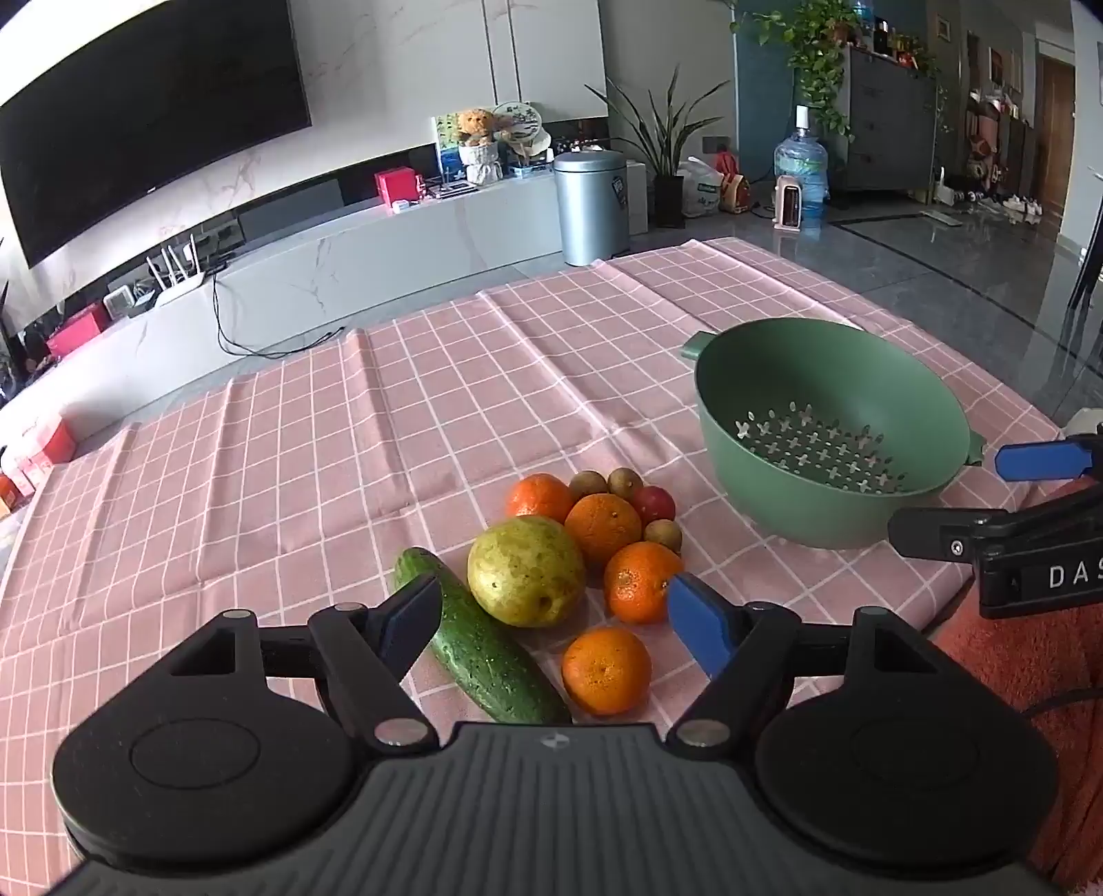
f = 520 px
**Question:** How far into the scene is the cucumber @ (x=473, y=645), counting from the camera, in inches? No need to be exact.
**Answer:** 10 inches

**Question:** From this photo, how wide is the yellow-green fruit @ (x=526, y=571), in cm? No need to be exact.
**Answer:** 6 centimetres

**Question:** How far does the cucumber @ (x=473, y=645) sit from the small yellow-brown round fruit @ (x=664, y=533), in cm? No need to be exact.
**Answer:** 13 centimetres

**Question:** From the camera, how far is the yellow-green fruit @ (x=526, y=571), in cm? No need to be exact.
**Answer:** 25 centimetres

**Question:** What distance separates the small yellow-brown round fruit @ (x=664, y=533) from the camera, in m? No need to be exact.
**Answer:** 0.30 metres

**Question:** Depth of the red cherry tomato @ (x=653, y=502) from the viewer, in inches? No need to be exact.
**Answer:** 13 inches

